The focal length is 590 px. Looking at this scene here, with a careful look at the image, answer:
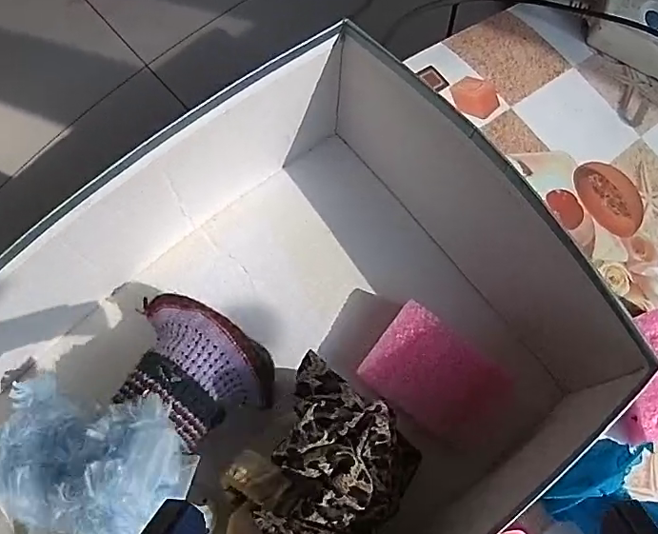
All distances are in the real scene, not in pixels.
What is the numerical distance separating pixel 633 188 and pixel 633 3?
0.462ft

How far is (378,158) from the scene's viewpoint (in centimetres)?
32.0

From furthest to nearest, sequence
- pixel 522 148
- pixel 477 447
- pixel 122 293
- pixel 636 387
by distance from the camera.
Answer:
pixel 522 148
pixel 122 293
pixel 477 447
pixel 636 387

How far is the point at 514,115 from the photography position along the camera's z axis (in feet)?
1.15

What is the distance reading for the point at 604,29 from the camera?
0.35 metres

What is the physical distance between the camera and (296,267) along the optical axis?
12.52 inches

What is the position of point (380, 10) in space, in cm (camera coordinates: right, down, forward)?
(8.6, -49.9, 106.3)

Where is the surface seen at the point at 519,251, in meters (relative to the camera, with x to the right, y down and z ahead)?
(0.085, -0.008, 0.255)

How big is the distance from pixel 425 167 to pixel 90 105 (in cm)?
92.4

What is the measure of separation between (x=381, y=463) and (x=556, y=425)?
0.09 m

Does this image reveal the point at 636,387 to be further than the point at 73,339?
No

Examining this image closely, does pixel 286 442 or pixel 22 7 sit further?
pixel 22 7

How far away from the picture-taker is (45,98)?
3.377 ft

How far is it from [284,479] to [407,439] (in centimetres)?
7.4

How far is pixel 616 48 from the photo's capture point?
358mm

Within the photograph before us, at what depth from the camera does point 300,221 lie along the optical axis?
12.85 inches

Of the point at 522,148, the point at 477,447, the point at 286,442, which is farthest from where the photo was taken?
the point at 522,148

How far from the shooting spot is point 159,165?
24.9 cm

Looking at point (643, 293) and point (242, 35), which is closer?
point (643, 293)

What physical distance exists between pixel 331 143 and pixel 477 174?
11.8 centimetres

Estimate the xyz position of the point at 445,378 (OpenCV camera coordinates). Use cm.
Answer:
(5.6, 5.4, 27.8)

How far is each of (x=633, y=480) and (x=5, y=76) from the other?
126.8 cm

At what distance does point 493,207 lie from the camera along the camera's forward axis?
0.830 ft
